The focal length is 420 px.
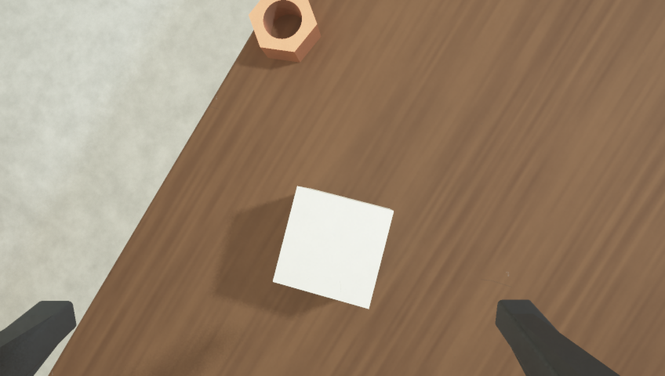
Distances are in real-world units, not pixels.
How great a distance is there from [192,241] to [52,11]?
140.5 cm

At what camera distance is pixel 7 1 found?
1.28 metres

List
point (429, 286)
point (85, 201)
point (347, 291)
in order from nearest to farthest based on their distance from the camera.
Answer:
1. point (347, 291)
2. point (429, 286)
3. point (85, 201)

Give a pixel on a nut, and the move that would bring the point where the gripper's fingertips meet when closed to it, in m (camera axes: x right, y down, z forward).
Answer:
(290, 45), offset (-0.010, -0.106, 0.111)

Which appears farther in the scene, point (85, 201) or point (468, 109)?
point (85, 201)

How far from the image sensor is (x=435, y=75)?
22.7 cm

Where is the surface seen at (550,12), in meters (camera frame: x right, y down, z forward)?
(0.116, -0.093, 0.222)

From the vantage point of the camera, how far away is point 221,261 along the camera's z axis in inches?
9.28

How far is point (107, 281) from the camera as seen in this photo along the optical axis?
0.794ft

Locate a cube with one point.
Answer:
(333,246)

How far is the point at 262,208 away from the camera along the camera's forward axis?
0.23 metres

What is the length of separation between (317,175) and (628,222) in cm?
16.3

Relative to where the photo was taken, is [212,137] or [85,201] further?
[85,201]

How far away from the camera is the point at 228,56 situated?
3.970ft

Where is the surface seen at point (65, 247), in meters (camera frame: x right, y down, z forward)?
(-0.792, 0.178, 1.243)

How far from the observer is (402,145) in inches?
8.96

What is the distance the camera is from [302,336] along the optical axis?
0.755 feet

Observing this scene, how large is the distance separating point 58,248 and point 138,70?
58.1cm

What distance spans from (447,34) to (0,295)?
153.5 cm
